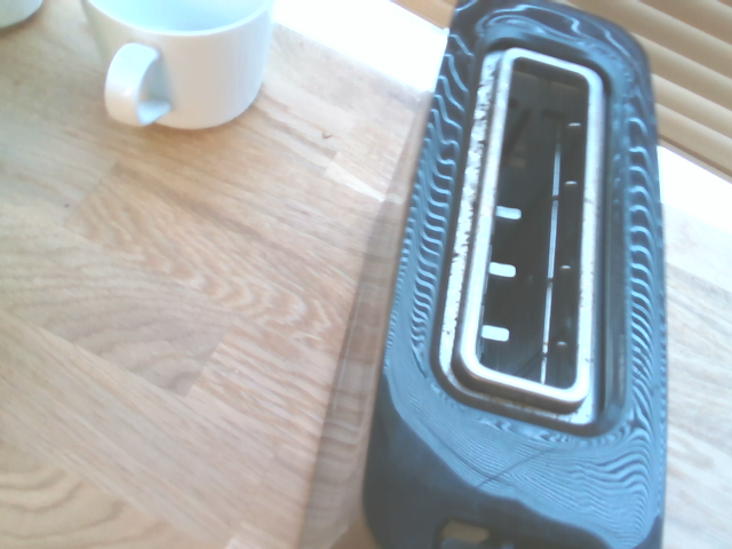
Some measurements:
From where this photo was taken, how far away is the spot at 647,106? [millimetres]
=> 244 millimetres
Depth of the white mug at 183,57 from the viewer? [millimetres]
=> 326 millimetres
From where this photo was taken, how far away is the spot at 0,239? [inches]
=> 13.1 inches
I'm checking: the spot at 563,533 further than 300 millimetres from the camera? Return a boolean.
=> false
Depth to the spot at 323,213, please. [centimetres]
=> 37.1 centimetres
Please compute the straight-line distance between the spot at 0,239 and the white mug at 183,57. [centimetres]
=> 12.3 centimetres
